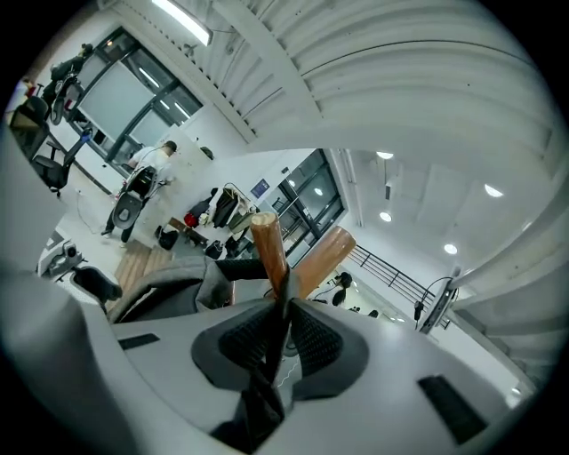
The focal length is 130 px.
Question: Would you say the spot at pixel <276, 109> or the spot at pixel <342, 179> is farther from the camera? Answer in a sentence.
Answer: I think the spot at pixel <342, 179>.

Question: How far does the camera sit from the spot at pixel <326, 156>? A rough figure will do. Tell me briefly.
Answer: Roughly 14 feet.

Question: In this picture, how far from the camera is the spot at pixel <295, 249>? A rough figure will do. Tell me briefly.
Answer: Close to 18 feet.

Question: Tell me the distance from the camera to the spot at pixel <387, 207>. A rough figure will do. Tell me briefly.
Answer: 14 feet, roughly.

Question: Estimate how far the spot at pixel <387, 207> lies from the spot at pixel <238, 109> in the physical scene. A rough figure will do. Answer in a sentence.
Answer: The distance is about 18 feet.

